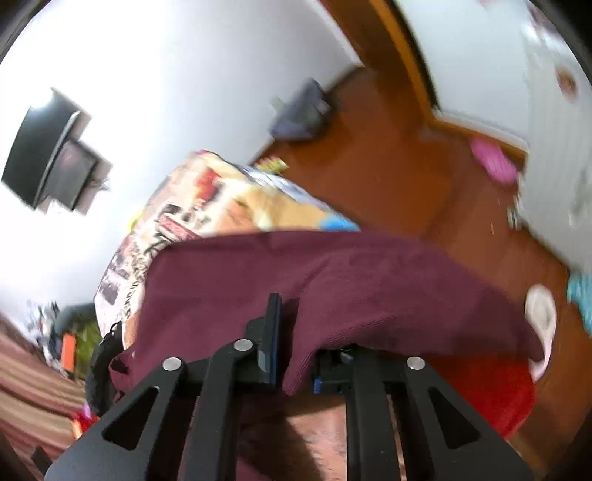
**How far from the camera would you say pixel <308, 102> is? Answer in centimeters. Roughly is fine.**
122cm

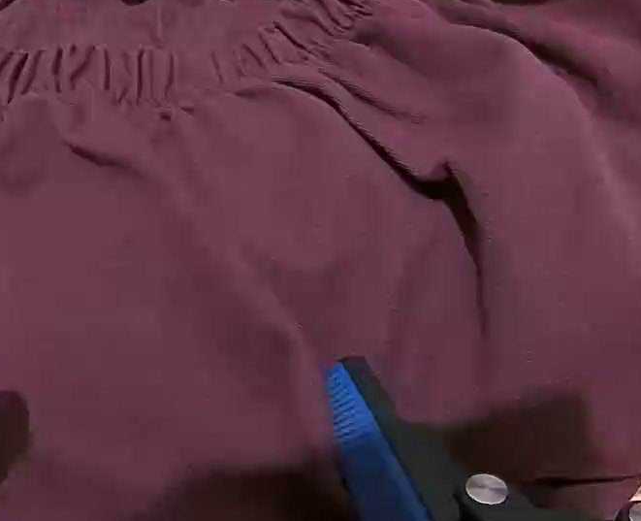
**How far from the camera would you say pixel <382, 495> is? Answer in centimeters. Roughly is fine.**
9cm

